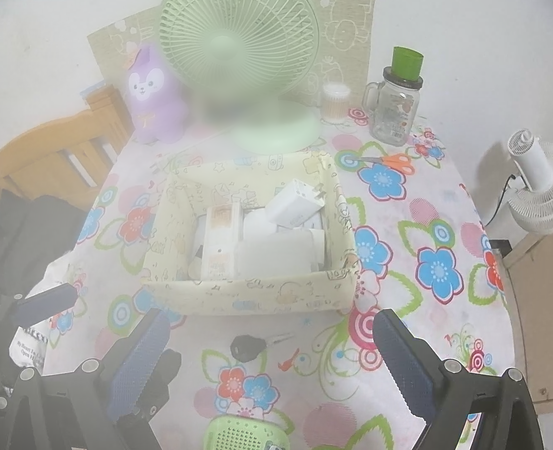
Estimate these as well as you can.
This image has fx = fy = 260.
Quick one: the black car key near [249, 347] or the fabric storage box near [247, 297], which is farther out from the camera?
black car key
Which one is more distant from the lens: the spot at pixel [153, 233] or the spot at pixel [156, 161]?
spot at pixel [156, 161]
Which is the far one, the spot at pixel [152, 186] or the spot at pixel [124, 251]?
spot at pixel [152, 186]
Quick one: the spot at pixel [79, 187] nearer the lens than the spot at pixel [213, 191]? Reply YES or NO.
NO.
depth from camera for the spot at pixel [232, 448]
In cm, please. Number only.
18.9
